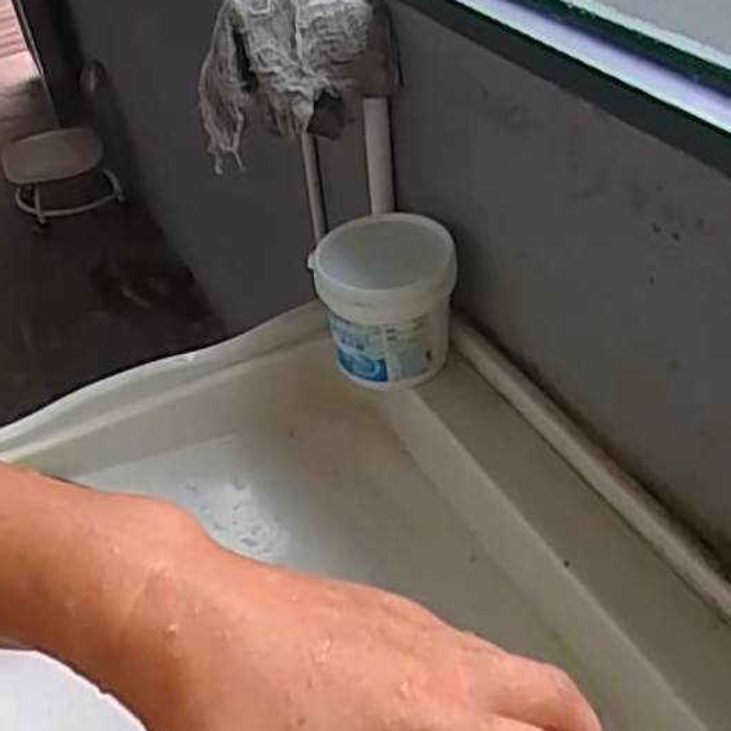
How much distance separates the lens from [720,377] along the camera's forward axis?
0.575 metres

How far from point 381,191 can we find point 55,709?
21.00 inches

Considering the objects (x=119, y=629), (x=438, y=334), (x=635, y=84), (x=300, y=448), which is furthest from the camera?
(x=300, y=448)

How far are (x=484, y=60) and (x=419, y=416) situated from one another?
324 mm

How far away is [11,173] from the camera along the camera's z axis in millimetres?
2528

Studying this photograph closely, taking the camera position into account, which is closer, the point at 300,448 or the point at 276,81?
the point at 276,81

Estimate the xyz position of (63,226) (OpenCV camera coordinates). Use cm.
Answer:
(-87.1, -40.2, 256.2)

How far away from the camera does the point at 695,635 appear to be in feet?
2.092

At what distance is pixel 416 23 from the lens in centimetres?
73.9

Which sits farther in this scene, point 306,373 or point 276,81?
point 306,373

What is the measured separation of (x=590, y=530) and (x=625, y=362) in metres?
0.147

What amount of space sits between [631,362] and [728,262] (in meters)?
0.142

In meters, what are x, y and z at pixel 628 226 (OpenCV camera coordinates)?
(0.173, -0.092, 0.576)

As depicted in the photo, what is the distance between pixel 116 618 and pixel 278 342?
0.653 metres

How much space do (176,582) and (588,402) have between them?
0.535 metres

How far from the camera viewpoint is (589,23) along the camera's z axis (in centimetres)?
59.9

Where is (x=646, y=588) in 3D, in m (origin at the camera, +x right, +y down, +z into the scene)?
(0.209, 0.164, 0.670)

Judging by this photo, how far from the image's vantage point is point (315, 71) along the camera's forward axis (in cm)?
74.5

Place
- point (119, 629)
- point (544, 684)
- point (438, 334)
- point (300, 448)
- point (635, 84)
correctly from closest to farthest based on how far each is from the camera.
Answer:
point (119, 629)
point (544, 684)
point (635, 84)
point (438, 334)
point (300, 448)

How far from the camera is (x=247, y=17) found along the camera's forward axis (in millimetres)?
708

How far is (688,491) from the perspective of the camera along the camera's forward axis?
2.157 feet

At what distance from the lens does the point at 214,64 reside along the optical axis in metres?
0.729

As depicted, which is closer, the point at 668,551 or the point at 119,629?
the point at 119,629
